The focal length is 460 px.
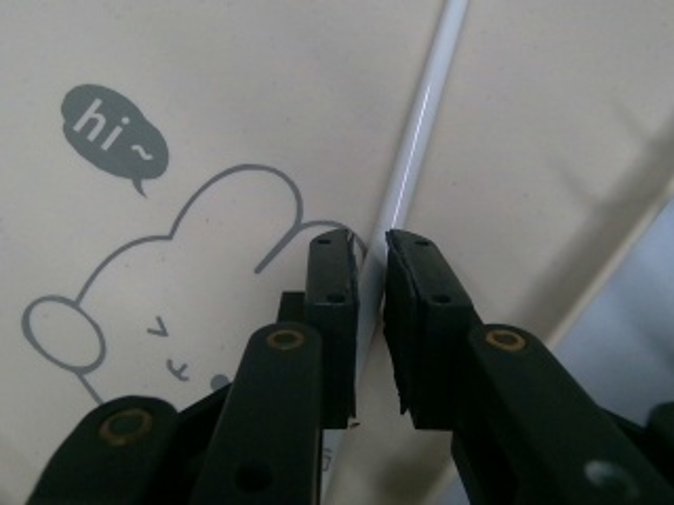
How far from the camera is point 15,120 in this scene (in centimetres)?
11.3

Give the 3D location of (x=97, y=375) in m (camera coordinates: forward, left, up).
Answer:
(0.108, 0.057, -0.029)

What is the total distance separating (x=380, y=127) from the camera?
0.395 feet

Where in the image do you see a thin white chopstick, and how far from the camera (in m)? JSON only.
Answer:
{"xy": [415, 135], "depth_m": 0.120}

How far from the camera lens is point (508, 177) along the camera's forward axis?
0.400ft

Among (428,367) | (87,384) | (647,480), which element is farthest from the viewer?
(87,384)

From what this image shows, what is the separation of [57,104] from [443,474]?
5.27 inches

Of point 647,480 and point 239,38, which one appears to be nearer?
point 647,480

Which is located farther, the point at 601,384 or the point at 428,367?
the point at 601,384

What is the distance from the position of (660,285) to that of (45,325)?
158 mm

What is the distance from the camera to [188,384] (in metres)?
0.109

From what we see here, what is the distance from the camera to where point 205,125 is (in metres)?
0.117

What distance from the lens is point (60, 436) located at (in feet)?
0.346

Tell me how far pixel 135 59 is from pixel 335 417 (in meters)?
0.102

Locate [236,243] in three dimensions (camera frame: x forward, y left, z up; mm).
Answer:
(114, 25, 2)

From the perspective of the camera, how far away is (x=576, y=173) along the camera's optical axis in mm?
123

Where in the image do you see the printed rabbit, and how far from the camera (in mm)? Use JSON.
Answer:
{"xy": [199, 274], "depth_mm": 112}

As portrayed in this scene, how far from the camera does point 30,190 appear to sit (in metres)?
0.111

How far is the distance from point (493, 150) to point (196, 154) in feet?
0.255
